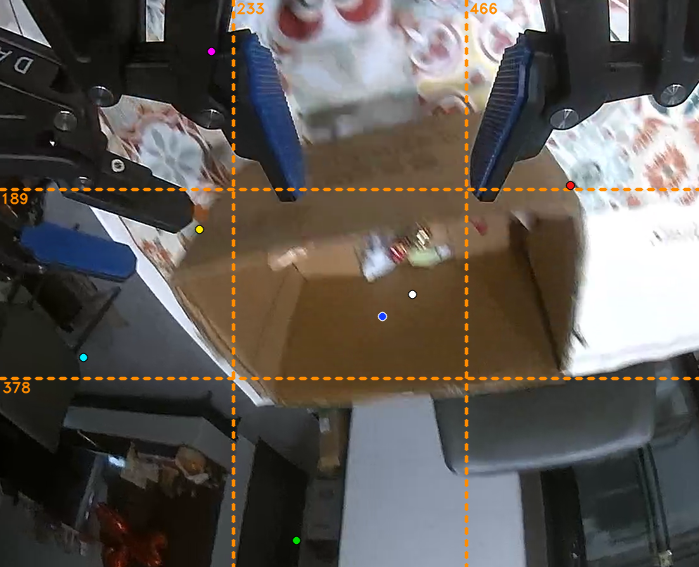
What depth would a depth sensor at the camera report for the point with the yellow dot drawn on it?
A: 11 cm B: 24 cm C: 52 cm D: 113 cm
B
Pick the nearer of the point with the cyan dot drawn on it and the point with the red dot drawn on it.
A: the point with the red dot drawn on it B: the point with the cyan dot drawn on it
A
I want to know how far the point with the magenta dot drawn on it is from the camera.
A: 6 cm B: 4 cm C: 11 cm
A
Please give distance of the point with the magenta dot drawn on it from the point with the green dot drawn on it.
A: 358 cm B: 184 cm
A
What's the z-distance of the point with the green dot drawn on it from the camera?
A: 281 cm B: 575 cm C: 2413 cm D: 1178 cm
A
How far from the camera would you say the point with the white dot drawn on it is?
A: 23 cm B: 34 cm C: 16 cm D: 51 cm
B
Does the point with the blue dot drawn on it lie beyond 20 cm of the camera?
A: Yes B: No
A
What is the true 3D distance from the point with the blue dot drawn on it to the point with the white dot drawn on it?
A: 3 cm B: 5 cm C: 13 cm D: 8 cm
A
